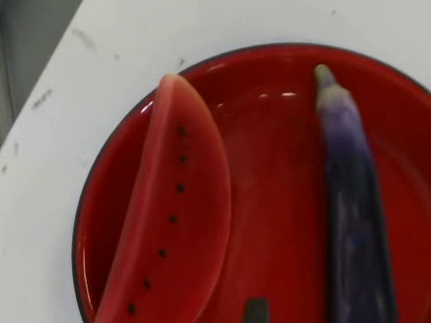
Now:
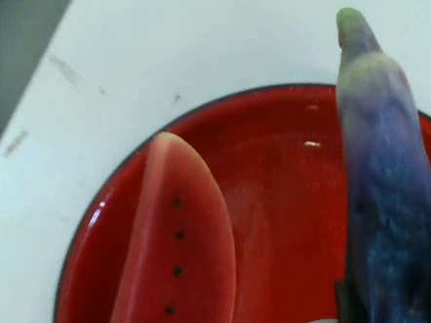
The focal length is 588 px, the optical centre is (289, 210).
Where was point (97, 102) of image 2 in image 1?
[112, 65]
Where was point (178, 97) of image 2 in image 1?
[182, 60]
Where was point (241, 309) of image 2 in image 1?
[234, 236]
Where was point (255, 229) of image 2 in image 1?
[248, 170]
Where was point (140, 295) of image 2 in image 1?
[150, 200]
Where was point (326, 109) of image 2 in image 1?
[308, 65]
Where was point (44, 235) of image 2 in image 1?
[65, 176]
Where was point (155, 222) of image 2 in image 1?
[162, 143]
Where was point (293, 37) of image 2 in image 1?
[282, 10]
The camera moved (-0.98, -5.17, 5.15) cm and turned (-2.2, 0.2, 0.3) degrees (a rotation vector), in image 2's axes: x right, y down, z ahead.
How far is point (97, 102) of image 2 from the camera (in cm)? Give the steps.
Same point in image 1: (112, 65)
Lens distortion: small
Without the rotation = (112, 65) rotated by (2.2, -0.2, -0.3) degrees = (107, 42)
Disparity in y = 42 - 102 = -60 px
Pixels from centre = 42 - 210 = -168 px
Depth = (focal length × move down - pixels from centre × move ahead) / disparity = (588 × (-5.17) - (-168) × 5.15) / (-60) = (-3039.96 - (-865.2)) / (-60) = -2174.76 / (-60) = 36.2 cm
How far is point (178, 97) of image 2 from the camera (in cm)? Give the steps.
Same point in image 1: (182, 60)
Lens distortion: small
Without the rotation = (182, 60) rotated by (2.2, -0.2, -0.3) degrees = (178, 36)
Disparity in y = 36 - 97 = -61 px
Pixels from centre = 36 - 210 = -174 px
Depth = (focal length × move down - pixels from centre × move ahead) / disparity = (588 × (-5.17) - (-174) × 5.15) / (-61) = (-3039.96 - (-896.1)) / (-61) = -2143.86 / (-61) = 35.1 cm
